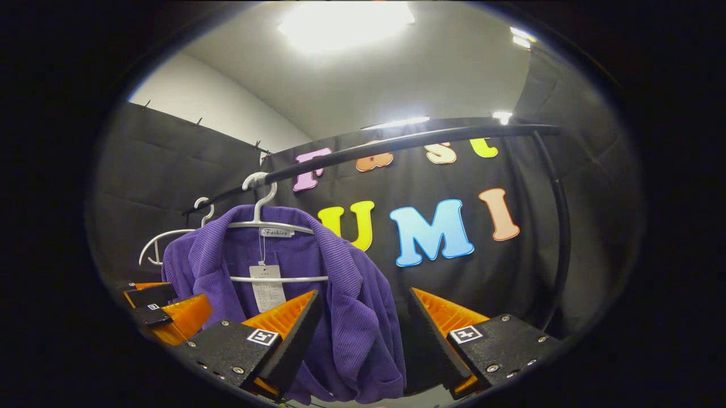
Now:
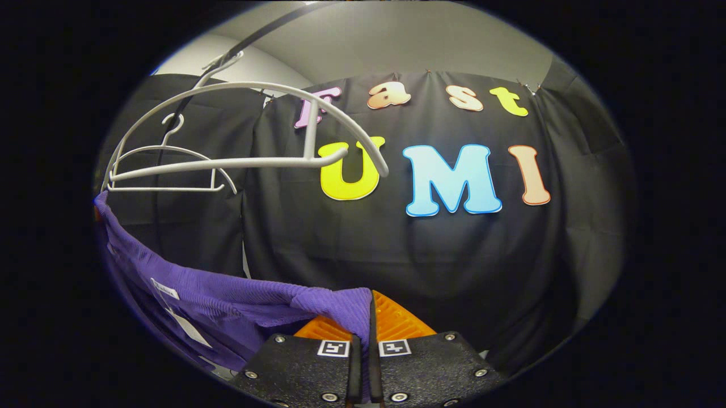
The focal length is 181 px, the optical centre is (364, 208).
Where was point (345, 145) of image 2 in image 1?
[340, 209]
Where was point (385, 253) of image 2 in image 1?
hidden
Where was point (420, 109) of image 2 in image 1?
[402, 169]
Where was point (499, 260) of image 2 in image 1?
[477, 289]
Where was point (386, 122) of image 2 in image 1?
[374, 184]
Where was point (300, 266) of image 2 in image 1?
hidden
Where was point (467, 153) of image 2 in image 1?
[442, 209]
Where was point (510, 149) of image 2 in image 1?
[480, 196]
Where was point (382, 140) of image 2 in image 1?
[371, 204]
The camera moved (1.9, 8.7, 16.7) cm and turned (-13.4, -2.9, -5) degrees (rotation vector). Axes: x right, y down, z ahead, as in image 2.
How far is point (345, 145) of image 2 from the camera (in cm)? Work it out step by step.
Same point in image 1: (340, 209)
Lens distortion: too large to triangulate
Depth ≈ 74.2 cm
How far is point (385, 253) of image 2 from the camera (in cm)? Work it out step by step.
Same point in image 1: hidden, so can't triangulate
Depth ≈ 57.9 cm
